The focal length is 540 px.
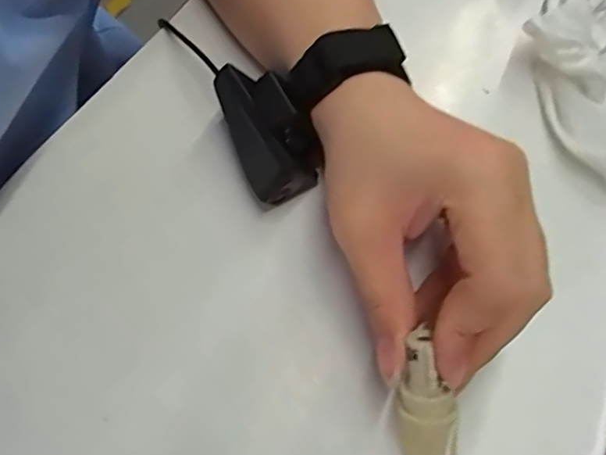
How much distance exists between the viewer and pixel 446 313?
0.196 m

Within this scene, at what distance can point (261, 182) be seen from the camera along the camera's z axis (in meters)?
0.266

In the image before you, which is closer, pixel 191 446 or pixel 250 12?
pixel 191 446

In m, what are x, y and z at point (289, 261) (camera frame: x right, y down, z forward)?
(-0.007, 0.016, 0.259)

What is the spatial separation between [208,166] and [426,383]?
0.525 ft

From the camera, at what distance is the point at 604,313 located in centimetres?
25.1

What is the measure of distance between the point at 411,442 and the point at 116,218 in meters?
0.169

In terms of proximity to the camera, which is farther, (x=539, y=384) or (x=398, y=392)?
(x=539, y=384)

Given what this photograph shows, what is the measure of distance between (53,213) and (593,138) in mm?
283

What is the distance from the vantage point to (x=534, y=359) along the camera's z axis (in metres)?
0.262

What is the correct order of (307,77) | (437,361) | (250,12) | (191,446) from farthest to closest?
(250,12) > (307,77) > (191,446) > (437,361)

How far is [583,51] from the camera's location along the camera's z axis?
29.6 cm

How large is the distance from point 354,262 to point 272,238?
56mm

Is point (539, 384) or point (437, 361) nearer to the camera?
point (437, 361)

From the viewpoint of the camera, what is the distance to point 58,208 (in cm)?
26.1

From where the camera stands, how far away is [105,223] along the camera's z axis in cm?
26.3

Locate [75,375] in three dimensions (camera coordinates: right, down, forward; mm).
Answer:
(-99, 64, 233)

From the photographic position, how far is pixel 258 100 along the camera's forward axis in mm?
258

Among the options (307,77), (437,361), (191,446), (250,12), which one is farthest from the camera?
(250,12)

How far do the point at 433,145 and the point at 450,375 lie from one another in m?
0.087

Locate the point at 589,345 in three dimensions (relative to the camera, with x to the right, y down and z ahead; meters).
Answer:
(0.129, 0.053, 0.250)

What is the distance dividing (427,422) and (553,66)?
221 mm

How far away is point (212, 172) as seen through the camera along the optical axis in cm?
28.9
